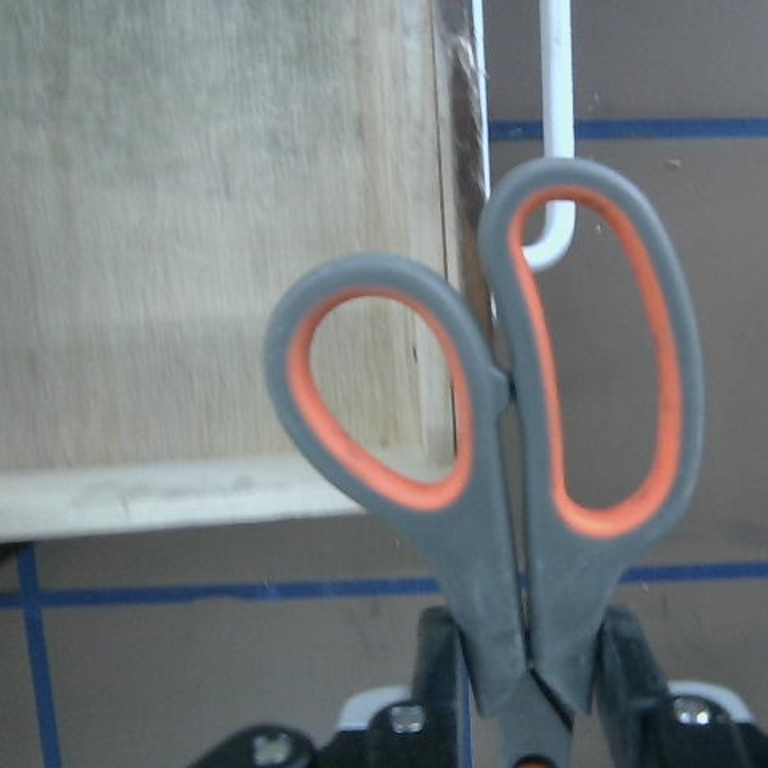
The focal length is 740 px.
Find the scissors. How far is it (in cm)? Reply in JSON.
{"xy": [530, 664], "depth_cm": 15.2}
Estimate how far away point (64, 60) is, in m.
0.260
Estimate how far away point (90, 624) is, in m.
0.421
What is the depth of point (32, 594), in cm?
41.7
